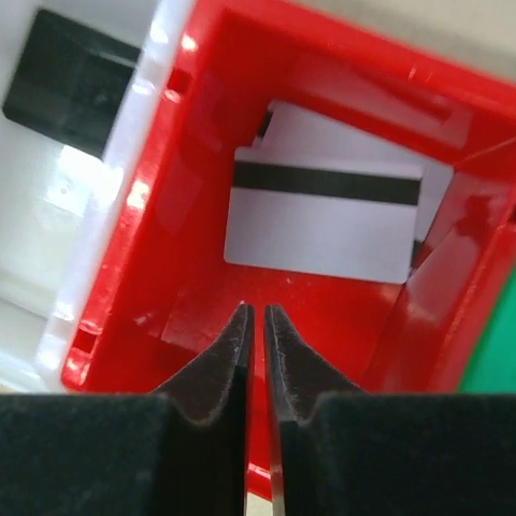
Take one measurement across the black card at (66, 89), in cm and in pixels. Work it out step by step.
Real size ≈ 5.6 cm
Endpoints: (48, 137), (90, 28)
Size in the image = √((90 - 48)² + (137 - 28)²) = 117 px
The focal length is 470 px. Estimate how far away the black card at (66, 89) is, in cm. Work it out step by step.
Depth = focal length × real size / size in the image = 470 × 5.6 / 117 = 22.5 cm
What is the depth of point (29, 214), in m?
0.234
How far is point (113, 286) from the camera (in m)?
0.152
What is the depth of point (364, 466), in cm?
3.2
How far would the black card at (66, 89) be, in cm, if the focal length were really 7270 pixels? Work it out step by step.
Depth = focal length × real size / size in the image = 7270 × 5.6 / 117 = 348.0 cm
